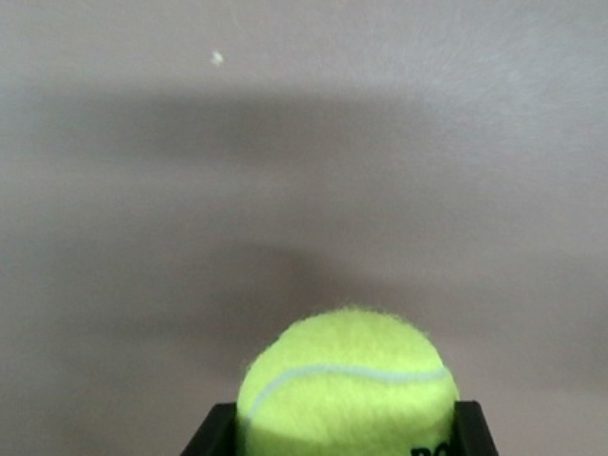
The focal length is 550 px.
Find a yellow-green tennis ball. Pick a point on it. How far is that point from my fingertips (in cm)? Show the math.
Where the fingertips would meet: pixel (346, 426), depth ≈ 16.4 cm
Yellow-green tennis ball: pixel (346, 405), depth ≈ 13.1 cm
Ahead = object depth - fingertip depth = 13.1 - 16.4 = -3.3 cm
Right of the fingertips ≈ 0.2 cm
Down from the fingertips ≈ -1.7 cm
Straight-line distance = √(ahead² + right² + down²) = √((-3.3)² + 0.2² + (-1.7)²) = 3.7 cm
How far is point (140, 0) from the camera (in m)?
0.241
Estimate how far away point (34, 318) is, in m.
0.271
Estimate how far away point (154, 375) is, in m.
0.278
